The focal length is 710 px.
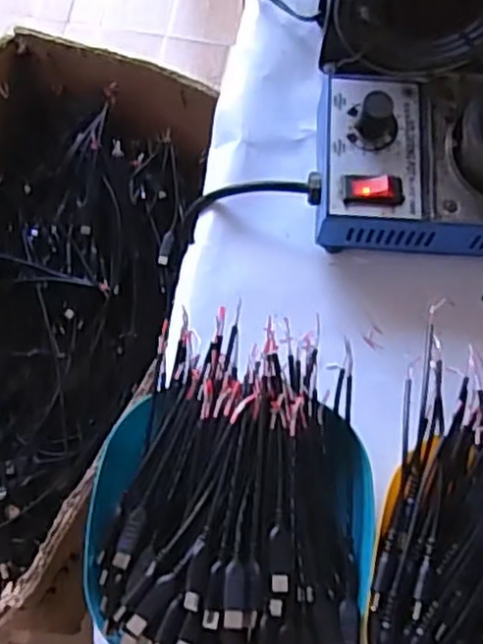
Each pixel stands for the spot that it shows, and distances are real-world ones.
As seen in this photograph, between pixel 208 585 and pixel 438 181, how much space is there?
0.801 ft

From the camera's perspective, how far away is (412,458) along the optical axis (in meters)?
0.349

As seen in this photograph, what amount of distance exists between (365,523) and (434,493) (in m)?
0.037

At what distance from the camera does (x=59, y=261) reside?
64.3cm

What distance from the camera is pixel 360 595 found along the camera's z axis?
0.328 meters

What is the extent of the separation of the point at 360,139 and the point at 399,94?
0.036 m

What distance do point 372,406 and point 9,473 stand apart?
346 mm

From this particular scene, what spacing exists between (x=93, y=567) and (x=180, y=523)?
4.7cm

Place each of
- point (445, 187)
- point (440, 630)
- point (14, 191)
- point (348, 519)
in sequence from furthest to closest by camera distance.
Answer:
point (14, 191), point (445, 187), point (348, 519), point (440, 630)

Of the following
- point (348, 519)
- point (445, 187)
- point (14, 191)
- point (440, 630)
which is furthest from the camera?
point (14, 191)

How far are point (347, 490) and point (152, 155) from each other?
1.330ft

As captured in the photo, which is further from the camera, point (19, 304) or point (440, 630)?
point (19, 304)

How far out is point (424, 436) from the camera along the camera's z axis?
35.5 centimetres

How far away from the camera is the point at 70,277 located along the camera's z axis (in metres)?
0.636

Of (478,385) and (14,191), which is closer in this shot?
(478,385)

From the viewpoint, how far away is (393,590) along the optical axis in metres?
0.319

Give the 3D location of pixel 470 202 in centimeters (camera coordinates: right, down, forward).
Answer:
(12.3, -6.2, 39.0)

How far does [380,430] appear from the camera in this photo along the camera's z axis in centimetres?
37.7

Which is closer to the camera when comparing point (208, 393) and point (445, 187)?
point (208, 393)

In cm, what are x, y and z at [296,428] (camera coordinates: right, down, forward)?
(2.7, 5.3, 34.4)

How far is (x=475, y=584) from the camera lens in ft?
1.034

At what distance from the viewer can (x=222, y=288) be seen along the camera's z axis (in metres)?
0.413

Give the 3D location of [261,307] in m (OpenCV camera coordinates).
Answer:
(0.012, -0.006, 0.412)
